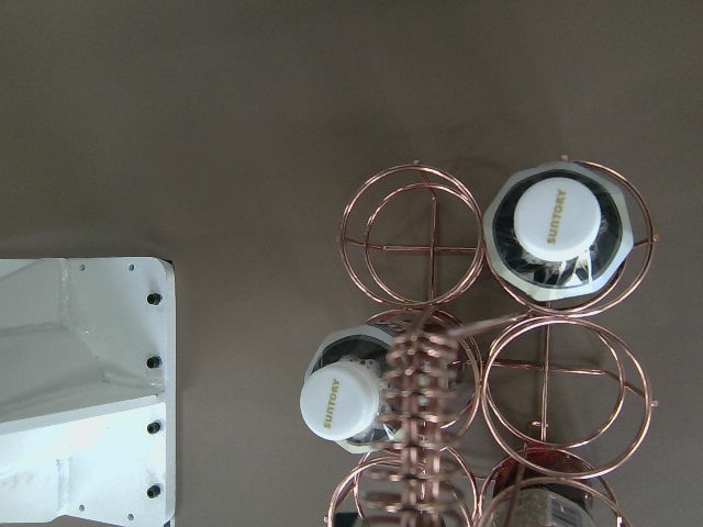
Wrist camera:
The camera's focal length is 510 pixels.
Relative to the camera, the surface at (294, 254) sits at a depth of 46.1cm.
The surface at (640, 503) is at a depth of 37.4cm.
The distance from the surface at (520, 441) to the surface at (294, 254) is 24.3cm.
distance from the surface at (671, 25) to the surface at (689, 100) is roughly 5.7cm
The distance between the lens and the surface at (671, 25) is 37.0cm.
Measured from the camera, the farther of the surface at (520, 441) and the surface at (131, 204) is the surface at (131, 204).
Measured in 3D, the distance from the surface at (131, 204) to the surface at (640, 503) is 51.6cm.
